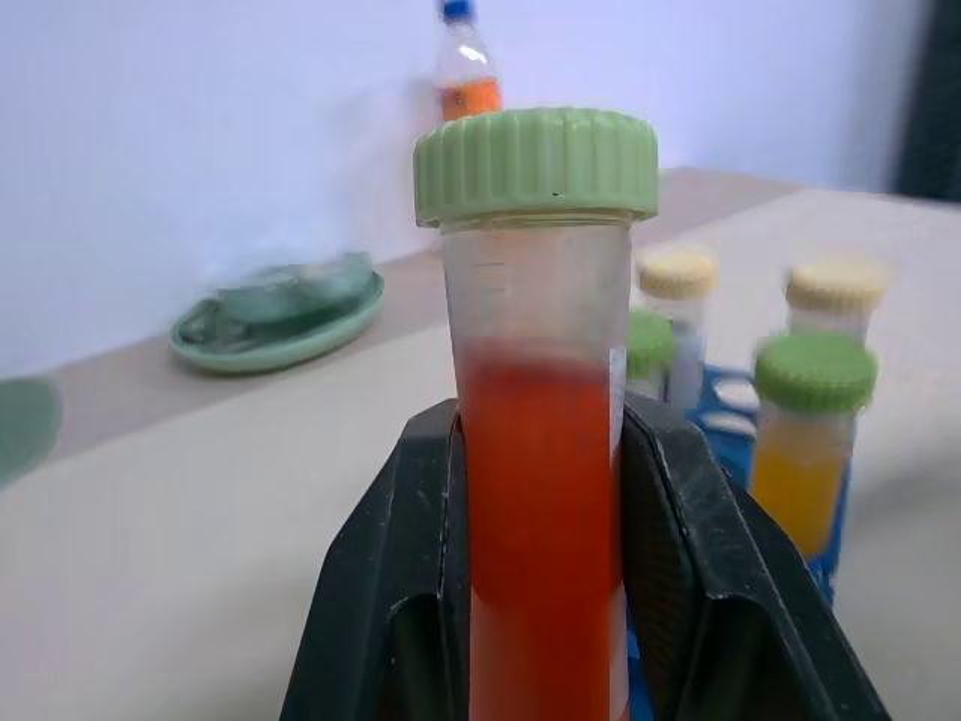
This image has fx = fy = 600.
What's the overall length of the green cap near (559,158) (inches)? 1.2 in.
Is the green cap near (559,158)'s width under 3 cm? Yes.
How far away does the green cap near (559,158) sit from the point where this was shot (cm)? 6.9 cm.
